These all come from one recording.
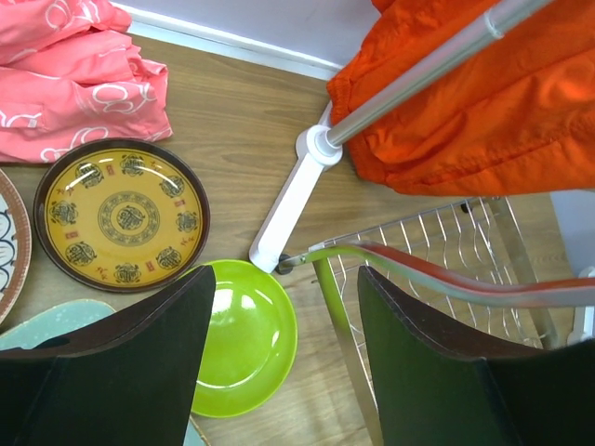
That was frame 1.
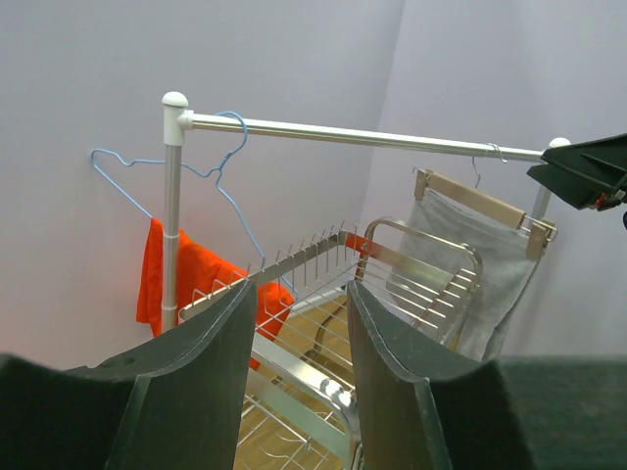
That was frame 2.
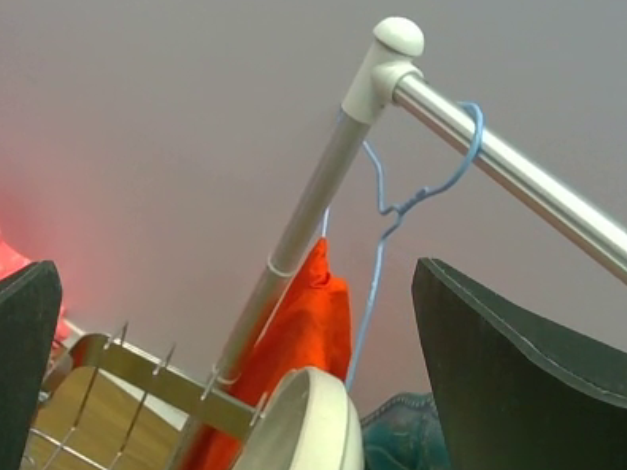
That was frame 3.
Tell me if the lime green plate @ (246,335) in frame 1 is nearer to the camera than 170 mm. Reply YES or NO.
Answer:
NO.
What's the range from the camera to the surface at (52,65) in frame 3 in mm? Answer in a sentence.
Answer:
The distance between the lens and the surface at (52,65) in frame 3 is 683 mm.
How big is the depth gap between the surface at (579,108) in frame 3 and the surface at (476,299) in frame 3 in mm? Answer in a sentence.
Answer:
From the viewpoint, the surface at (579,108) in frame 3 is farther than the surface at (476,299) in frame 3 by approximately 392 mm.
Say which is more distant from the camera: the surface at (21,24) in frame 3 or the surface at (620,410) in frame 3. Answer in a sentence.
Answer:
Of the surface at (21,24) in frame 3 and the surface at (620,410) in frame 3, the camera is farther from the surface at (21,24) in frame 3.
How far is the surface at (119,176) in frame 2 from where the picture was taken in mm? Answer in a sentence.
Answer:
Looking through the camera, the surface at (119,176) in frame 2 is about 633 mm away.
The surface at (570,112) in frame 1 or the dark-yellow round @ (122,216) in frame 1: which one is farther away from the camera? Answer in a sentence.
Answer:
Checking the surface at (570,112) in frame 1 against the dark-yellow round @ (122,216) in frame 1, the farther from the camera turns out to be the dark-yellow round @ (122,216) in frame 1.
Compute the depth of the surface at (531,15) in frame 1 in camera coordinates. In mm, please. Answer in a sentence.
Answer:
The scene depth at the surface at (531,15) in frame 1 is 261 mm.
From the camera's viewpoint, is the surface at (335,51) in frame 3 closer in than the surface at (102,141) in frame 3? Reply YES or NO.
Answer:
YES.
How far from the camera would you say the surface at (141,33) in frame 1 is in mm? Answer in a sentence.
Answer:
The camera's distance to the surface at (141,33) in frame 1 comes out to 409 mm.
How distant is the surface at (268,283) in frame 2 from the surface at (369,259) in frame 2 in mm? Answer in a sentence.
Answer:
distance from the surface at (369,259) in frame 2 to the surface at (268,283) in frame 2 is roughly 194 mm
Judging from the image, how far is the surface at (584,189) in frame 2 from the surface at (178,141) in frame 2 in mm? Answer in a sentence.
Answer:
distance from the surface at (584,189) in frame 2 to the surface at (178,141) in frame 2 is roughly 511 mm
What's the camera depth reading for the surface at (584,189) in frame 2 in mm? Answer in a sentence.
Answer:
Seen from the camera, the surface at (584,189) in frame 2 lies at a depth of 466 mm.
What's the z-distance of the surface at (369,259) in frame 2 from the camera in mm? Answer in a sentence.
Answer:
The camera is separated from the surface at (369,259) in frame 2 by 688 mm.
